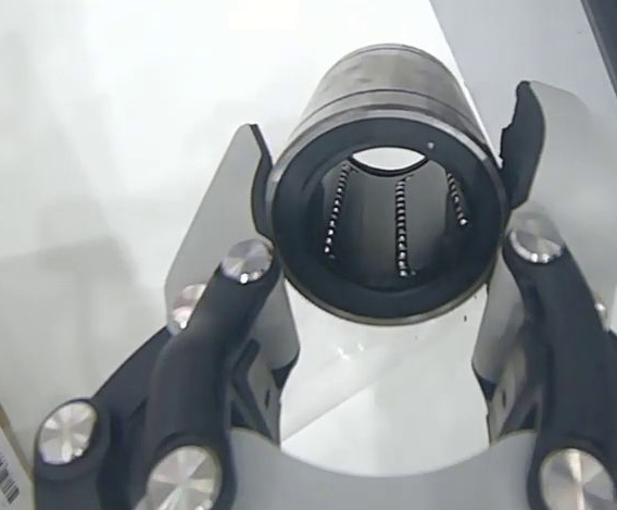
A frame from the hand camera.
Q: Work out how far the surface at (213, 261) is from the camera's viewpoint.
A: About 0.10 m.
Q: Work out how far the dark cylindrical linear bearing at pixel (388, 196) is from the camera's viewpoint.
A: About 0.13 m.
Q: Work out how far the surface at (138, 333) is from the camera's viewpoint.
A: About 0.31 m.
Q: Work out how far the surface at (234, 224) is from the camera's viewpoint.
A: About 0.10 m.
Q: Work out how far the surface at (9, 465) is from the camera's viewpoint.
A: About 0.33 m.
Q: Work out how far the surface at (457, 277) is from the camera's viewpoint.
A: About 0.10 m.
